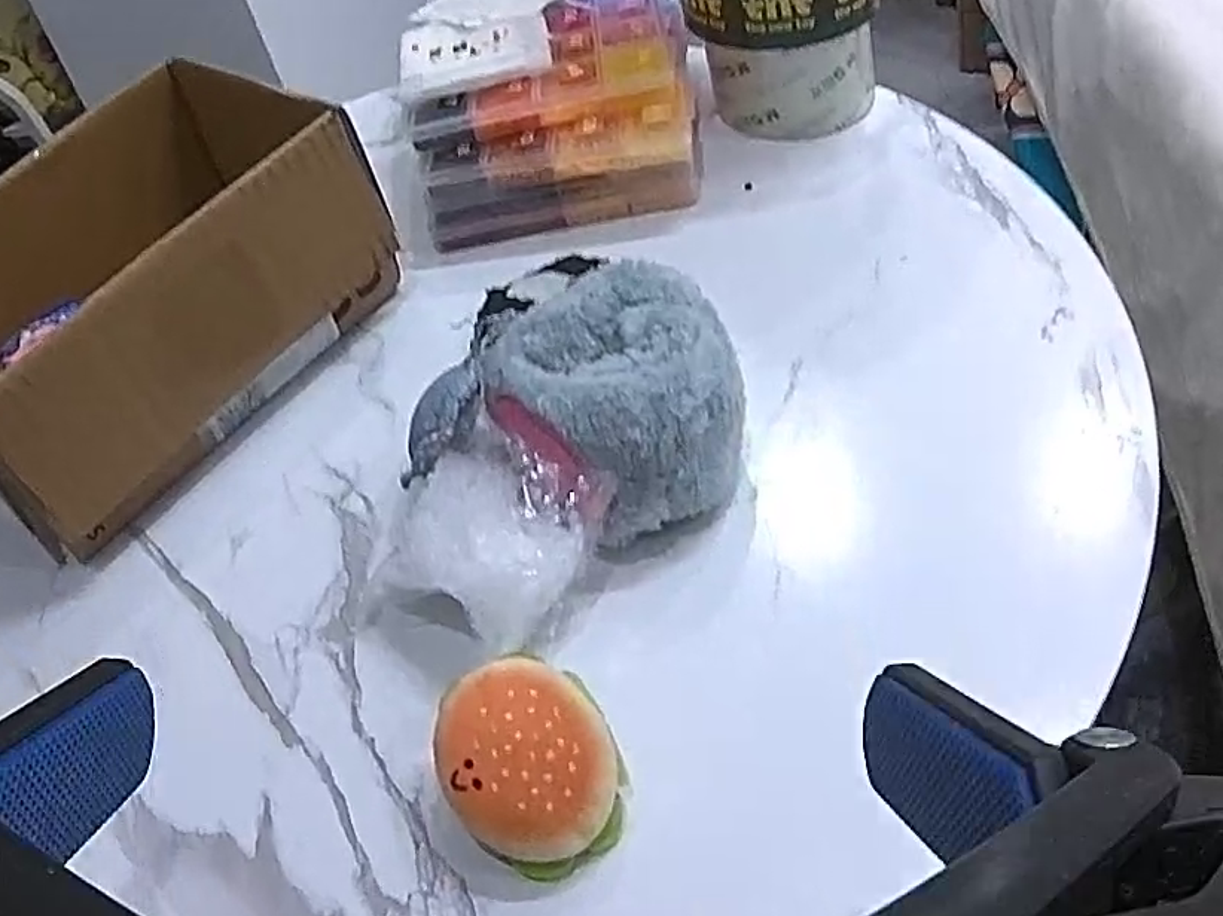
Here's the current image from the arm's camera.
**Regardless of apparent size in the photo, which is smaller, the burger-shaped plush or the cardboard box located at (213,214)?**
burger-shaped plush

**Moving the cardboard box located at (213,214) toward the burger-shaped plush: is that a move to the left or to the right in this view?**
right

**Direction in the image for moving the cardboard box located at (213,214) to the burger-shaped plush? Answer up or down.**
down

